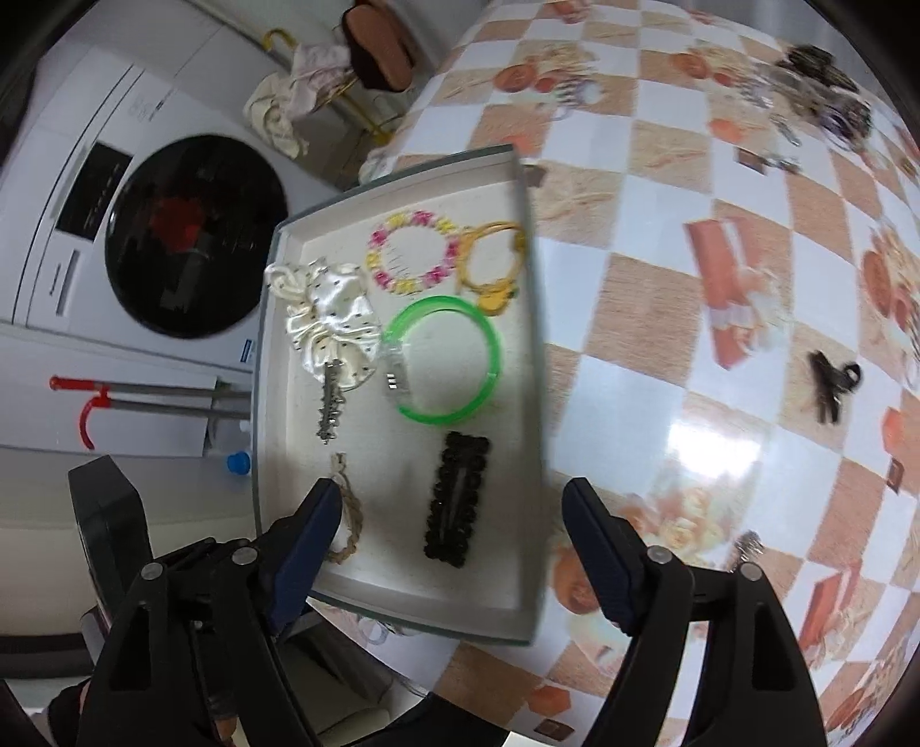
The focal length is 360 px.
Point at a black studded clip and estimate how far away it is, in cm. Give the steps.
Location: (457, 497)
Opposite edges: (432, 494), (479, 504)
Apparent span = √((479 − 432)² + (504 − 494)²) = 48 px
Actual span ≈ 2.8 cm
Distance = focal length × actual span / apparent span = 360 × 2.8 / 48 = 21.0 cm
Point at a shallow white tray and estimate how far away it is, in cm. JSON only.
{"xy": [535, 403], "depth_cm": 19.3}
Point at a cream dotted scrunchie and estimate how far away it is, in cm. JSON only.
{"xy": [331, 328], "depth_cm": 21.8}
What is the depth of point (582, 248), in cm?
19.4
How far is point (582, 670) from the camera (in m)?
0.161
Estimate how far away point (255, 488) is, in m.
0.238
